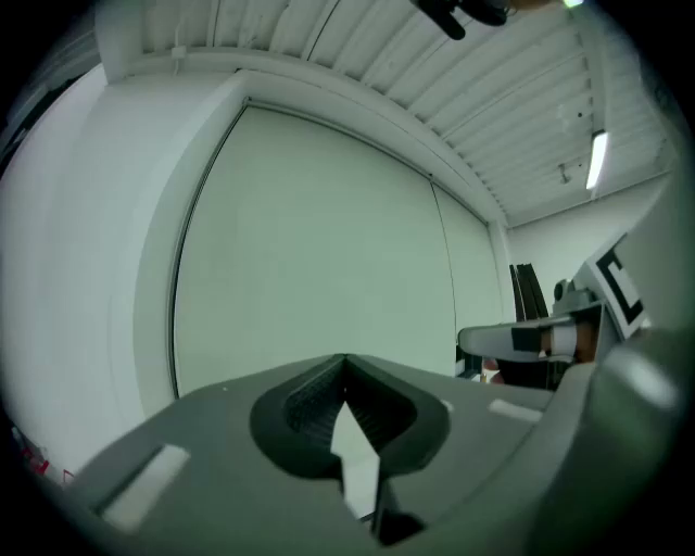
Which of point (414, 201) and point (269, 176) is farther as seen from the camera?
point (414, 201)

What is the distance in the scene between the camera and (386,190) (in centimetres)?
102.8

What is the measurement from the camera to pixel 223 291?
0.501m

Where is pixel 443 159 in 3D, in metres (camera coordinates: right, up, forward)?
(0.949, 1.134, 1.261)

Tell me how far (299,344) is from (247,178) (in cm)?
76.6

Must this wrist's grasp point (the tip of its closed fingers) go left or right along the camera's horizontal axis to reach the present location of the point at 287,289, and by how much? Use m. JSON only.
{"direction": "left", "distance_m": 0.238}

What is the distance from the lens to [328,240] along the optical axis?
29.25 inches

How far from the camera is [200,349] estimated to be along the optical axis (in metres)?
0.418

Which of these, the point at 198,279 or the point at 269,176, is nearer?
the point at 198,279

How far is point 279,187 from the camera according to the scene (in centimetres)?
68.9

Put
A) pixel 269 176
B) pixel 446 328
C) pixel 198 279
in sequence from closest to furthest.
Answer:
pixel 198 279 < pixel 269 176 < pixel 446 328

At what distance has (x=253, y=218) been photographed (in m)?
0.606

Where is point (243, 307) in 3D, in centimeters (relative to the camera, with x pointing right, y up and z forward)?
(-36.7, -11.8, 52.4)

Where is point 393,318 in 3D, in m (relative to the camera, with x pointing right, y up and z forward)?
(0.245, -0.228, 0.815)

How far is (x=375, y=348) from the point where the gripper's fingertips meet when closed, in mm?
696

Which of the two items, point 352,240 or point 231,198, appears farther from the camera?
point 352,240

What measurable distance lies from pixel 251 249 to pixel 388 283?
2.180 ft

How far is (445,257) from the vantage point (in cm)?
118.6

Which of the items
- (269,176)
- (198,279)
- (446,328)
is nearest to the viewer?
(198,279)

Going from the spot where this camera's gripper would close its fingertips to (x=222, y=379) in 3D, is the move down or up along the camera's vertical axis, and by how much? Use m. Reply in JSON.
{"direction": "down", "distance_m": 0.307}

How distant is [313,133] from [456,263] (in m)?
1.494

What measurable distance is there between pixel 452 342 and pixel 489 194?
6.878 feet

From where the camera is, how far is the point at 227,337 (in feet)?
1.555

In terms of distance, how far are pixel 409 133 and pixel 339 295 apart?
4.700 ft

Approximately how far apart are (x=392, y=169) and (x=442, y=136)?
29.55 inches

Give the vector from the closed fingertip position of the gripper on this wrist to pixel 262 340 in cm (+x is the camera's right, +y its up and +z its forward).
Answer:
(-31.1, -18.3, 41.9)

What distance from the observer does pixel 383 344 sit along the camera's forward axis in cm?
75.4
